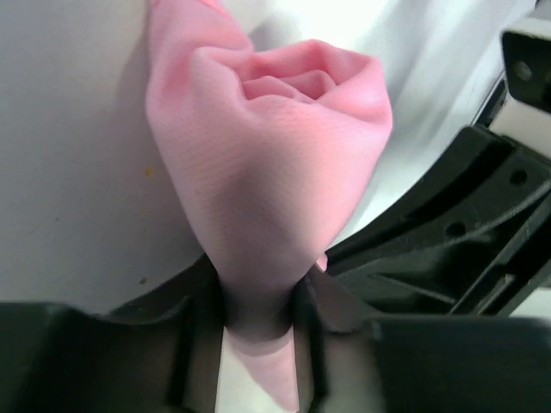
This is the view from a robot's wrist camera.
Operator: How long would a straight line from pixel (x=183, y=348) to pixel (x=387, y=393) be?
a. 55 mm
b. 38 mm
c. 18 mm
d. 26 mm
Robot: a
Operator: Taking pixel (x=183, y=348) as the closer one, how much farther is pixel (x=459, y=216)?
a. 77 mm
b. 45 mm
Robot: a
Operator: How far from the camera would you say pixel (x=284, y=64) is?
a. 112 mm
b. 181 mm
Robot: a
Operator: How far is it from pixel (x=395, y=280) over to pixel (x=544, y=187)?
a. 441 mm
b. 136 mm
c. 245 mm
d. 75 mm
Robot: d
